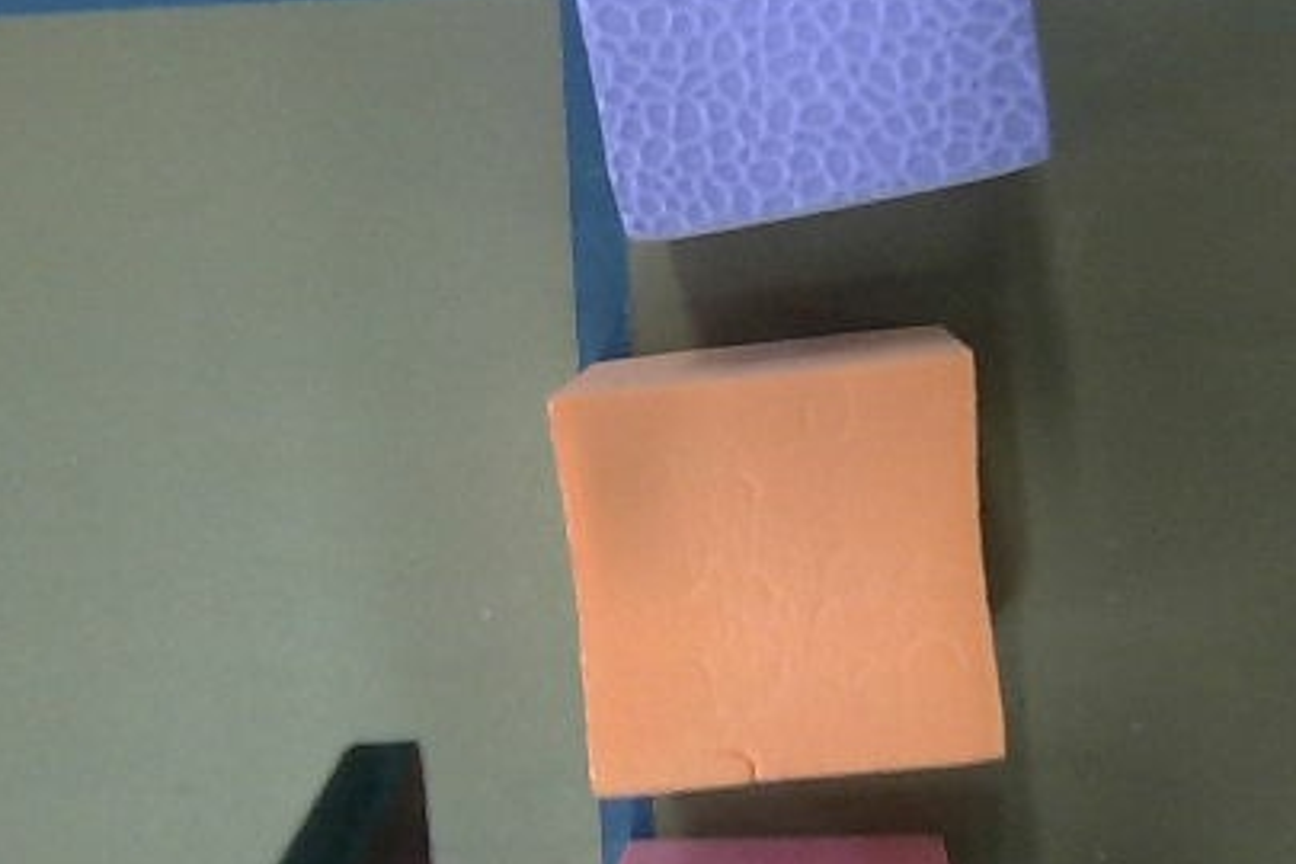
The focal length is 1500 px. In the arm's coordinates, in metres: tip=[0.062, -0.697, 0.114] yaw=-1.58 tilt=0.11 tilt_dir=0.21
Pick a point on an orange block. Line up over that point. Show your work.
Orange block: at (766, 497)
Going straight down, the gripper lands at: (867, 641)
Error right in the picture: about -0.014 m
Error up in the picture: about 0.021 m
Picture right, in the arm's axes = (cos(yaw), sin(yaw)) = (cos(-1.58), sin(-1.58)) = (-0.009, -1.000)
Picture up, in the arm's axes = (-sin(yaw), cos(yaw)) = (1.000, -0.009)
Move = error right * picture right + error up * picture up = -0.014 * (-0.009, -1.000) + 0.021 * (1.000, -0.009) = (0.021, 0.014) m
Goal = tip + move = (0.062, -0.697) + (0.021, 0.014) = (0.083, -0.683) m
Length of the move = sqrt(0.021^2 + 0.014^2) = 0.025 m
Lined up already (within 0.02 m)? 0.025 >= 0.02, so no
